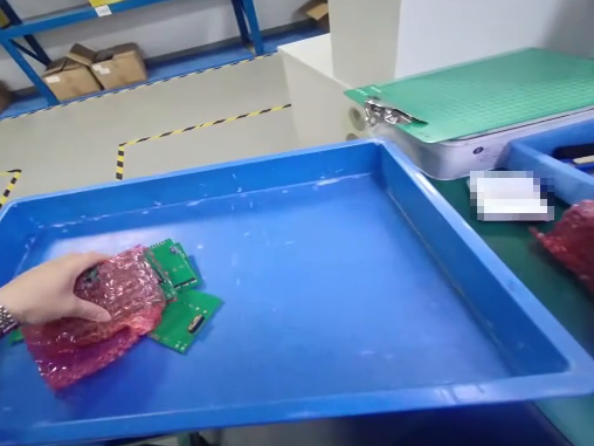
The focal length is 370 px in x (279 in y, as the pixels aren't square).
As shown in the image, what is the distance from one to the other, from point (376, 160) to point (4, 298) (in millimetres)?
464

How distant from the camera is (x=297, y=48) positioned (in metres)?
0.912

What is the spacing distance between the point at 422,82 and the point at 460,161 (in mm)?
188

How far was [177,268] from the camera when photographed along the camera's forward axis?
42.4 centimetres

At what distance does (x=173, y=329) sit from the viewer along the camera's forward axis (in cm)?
38.5

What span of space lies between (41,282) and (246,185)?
11.76 inches

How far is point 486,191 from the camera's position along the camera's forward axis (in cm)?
47.8

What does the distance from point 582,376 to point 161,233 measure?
16.94 inches

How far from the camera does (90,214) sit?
51.8cm

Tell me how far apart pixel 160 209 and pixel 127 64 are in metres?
2.921

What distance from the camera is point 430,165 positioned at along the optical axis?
519 millimetres

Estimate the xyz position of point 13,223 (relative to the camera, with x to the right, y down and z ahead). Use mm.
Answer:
(-405, 2, 464)

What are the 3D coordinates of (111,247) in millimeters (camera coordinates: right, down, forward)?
(-253, 45, 470)

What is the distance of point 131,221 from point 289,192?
0.241 meters

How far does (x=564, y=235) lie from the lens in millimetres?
404

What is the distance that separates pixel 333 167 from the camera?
0.520 metres

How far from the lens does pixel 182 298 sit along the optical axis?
0.410 meters

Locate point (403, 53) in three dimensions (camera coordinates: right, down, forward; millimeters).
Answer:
(153, -328, 529)
